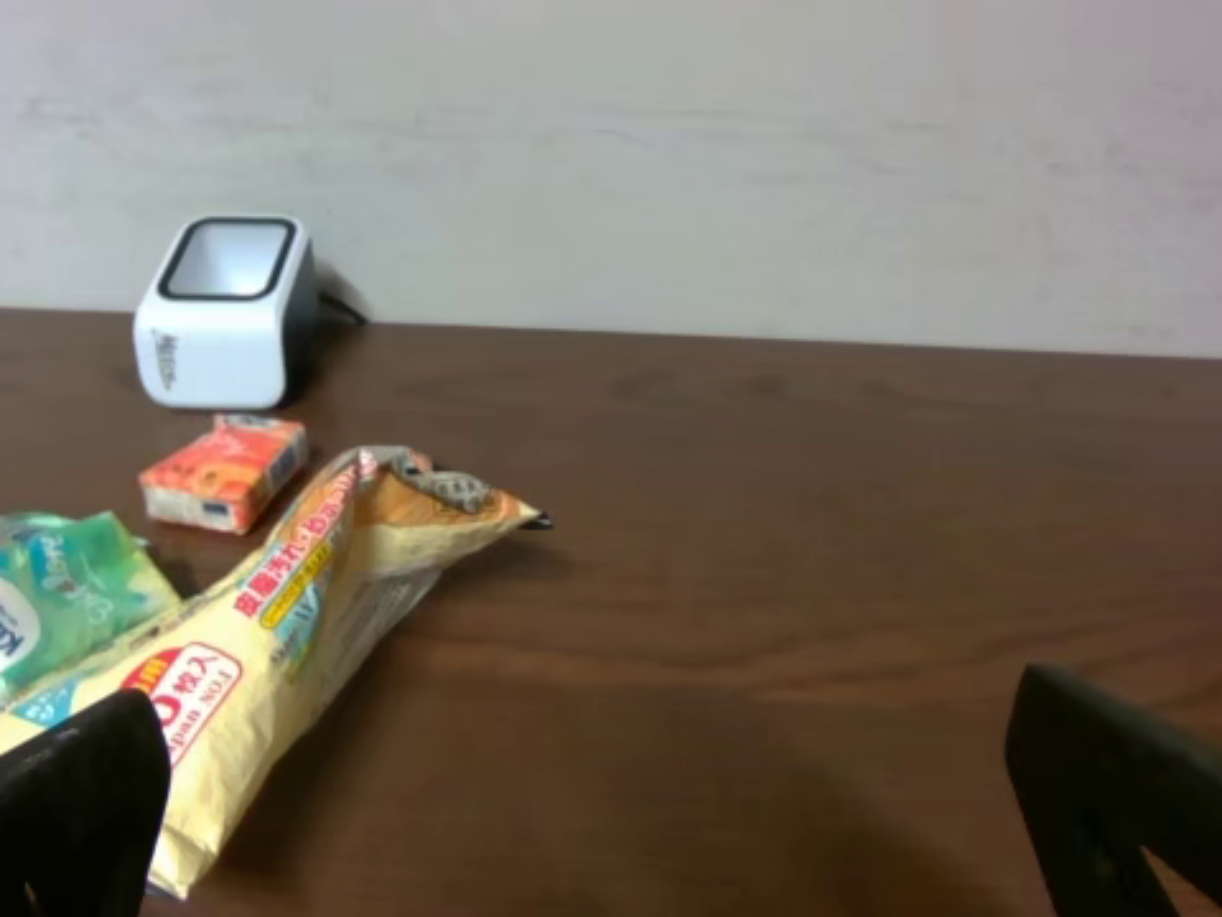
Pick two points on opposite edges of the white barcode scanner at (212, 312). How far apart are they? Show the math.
Actual size ≈ 10.3 cm
Edges: (136, 312), (314, 312)
Size in pixels = 314 - 136 = 178 px
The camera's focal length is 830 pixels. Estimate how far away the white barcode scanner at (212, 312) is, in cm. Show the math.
Depth = focal length · actual size / size in pixels = 830 · 10.3 / 178 = 48.0 cm
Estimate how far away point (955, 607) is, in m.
0.360
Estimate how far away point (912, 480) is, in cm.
44.6
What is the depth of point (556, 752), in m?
0.292
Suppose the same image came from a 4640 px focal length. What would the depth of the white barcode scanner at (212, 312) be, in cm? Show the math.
Depth = focal length · actual size / size in pixels = 4640 · 10.3 / 178 = 268.5 cm
